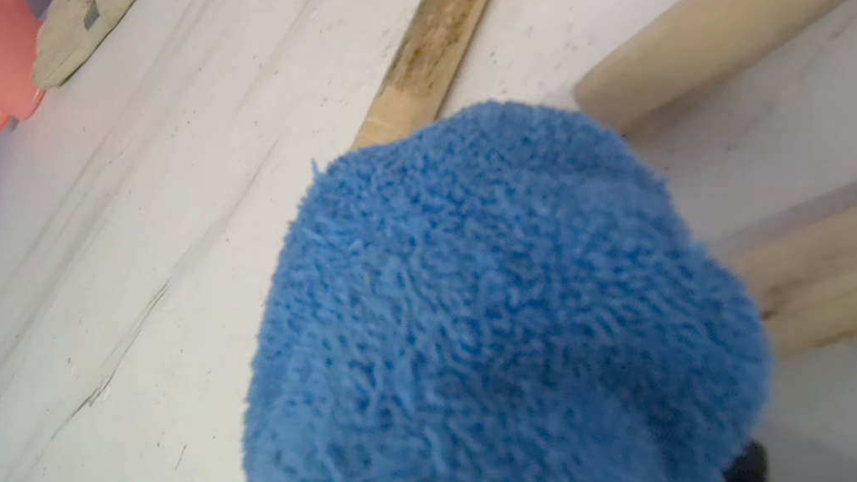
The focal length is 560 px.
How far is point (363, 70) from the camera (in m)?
0.250
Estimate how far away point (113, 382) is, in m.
0.330
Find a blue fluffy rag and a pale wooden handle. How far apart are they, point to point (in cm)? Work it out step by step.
Blue fluffy rag: at (509, 382), depth ≈ 6.3 cm
Pale wooden handle: at (442, 26), depth ≈ 19.9 cm
Difference across the image ≈ 9.9 cm
Depth difference = 19.9 - 6.3 = 13.6 cm
Straight-line distance = √(difference across the image² + depth difference²) = √(9.9² + 13.6²) = 16.8 cm
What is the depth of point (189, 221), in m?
0.315
